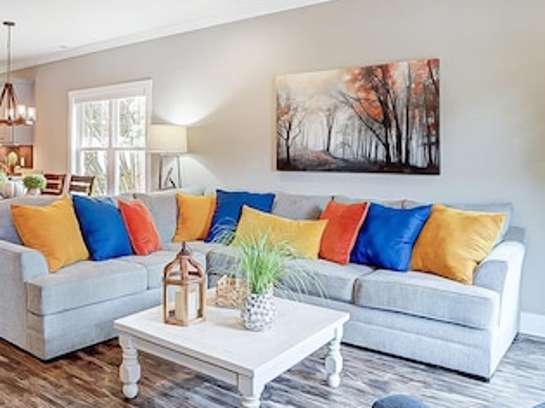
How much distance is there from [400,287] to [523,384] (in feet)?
2.67

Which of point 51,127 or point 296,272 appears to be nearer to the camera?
point 296,272

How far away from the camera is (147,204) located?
4.52 m

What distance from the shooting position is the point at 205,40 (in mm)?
5447

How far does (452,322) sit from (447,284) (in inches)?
9.2

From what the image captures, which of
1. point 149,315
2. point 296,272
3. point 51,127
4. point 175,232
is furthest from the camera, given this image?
point 51,127

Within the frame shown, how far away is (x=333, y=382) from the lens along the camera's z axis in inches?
118

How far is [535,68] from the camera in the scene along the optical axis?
3673 millimetres

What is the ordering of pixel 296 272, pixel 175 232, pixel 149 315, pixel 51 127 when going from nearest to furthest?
pixel 149 315
pixel 296 272
pixel 175 232
pixel 51 127

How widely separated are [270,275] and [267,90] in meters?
2.91

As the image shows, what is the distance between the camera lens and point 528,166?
12.4 ft

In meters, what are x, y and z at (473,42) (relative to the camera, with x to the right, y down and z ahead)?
(1.53, -1.26, 3.88)

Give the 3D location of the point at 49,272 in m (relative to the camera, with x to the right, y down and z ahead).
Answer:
(-1.49, 0.44, 3.29)

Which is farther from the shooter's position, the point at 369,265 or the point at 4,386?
the point at 369,265

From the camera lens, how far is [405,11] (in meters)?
4.14

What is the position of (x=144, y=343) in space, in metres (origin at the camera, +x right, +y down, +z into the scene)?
(-0.66, 0.70, 2.60)

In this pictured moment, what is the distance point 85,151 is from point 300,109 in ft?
12.4

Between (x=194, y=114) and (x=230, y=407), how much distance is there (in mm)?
3636

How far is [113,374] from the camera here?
3.03 meters

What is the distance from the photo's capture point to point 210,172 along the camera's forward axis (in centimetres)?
561

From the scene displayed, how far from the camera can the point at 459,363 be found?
10.4ft

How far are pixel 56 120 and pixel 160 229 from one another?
4013 mm
